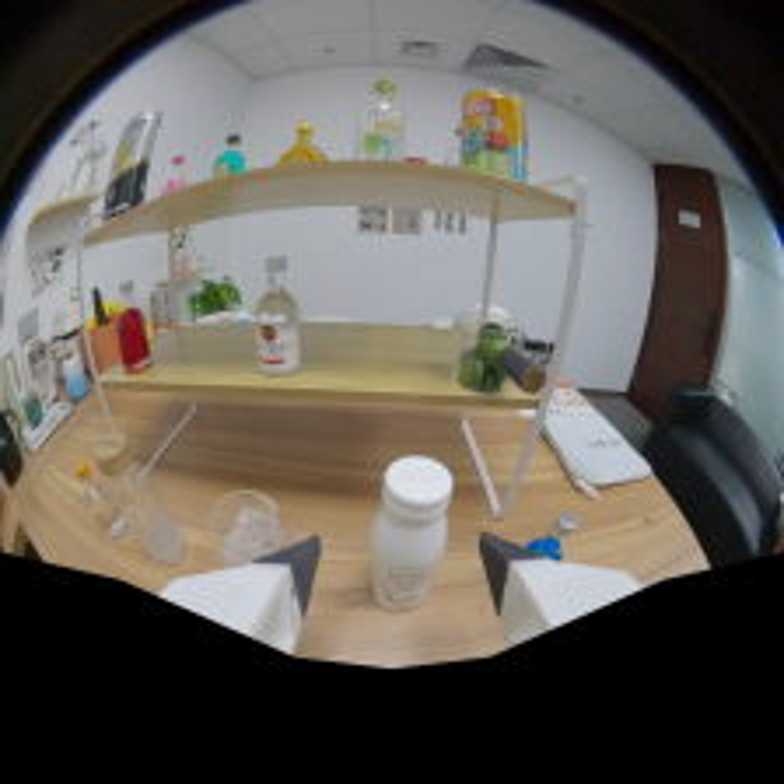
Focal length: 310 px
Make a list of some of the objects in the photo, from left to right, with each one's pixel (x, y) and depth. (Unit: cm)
glass jar: [155, 530]; 19.3 cm
clear glass bowl: [246, 523]; 22.4 cm
clear glass liquor bottle: [278, 320]; 22.5 cm
wooden two-tier shelf: [393, 365]; 28.3 cm
white plastic bottle: [411, 530]; 16.1 cm
glass jar: [467, 369]; 24.2 cm
blue plastic object: [547, 547]; 21.1 cm

